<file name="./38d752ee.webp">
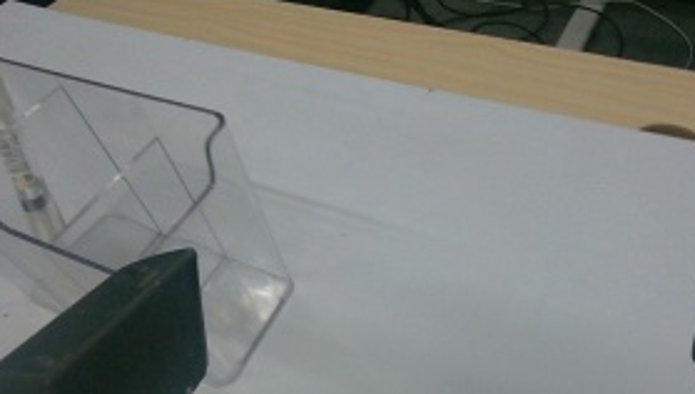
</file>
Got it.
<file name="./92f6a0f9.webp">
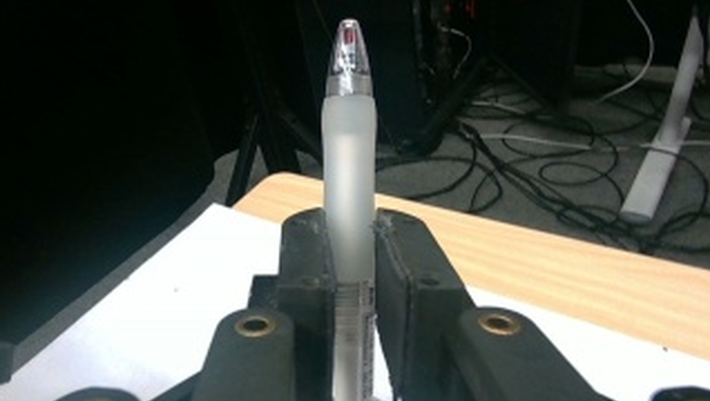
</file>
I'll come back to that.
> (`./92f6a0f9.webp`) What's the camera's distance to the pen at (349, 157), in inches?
It's about 3.3 inches away.
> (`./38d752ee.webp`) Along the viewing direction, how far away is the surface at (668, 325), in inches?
Roughly 8.3 inches from the viewpoint.
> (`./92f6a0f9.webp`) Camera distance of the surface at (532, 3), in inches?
Looks like 58.6 inches.
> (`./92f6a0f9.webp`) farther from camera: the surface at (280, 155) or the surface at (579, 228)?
That's the surface at (280, 155).
